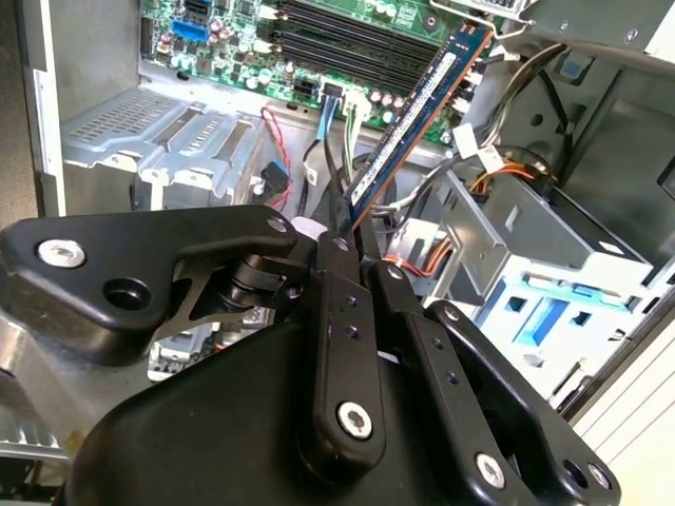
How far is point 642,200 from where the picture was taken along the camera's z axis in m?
0.271

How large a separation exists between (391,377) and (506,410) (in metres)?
0.031

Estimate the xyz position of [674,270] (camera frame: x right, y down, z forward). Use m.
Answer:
(0.189, 0.010, 0.231)

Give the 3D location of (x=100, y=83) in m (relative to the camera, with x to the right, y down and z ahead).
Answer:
(-0.144, -0.103, 0.253)

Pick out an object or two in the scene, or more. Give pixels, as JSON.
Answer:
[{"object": "ram", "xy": [419, 103]}]

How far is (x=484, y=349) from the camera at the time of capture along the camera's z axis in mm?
108

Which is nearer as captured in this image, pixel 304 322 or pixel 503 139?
pixel 304 322

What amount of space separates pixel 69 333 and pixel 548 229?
277mm

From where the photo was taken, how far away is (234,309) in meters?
0.109

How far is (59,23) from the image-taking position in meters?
0.199

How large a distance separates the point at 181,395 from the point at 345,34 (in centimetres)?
29.2

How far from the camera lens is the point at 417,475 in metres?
0.069

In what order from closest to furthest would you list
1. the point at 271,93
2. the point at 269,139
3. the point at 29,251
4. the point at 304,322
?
1. the point at 29,251
2. the point at 304,322
3. the point at 271,93
4. the point at 269,139

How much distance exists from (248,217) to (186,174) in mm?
107

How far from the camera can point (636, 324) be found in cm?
24.8

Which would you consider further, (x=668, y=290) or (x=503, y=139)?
(x=503, y=139)

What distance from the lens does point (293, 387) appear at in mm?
74

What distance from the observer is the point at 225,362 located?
0.236 ft
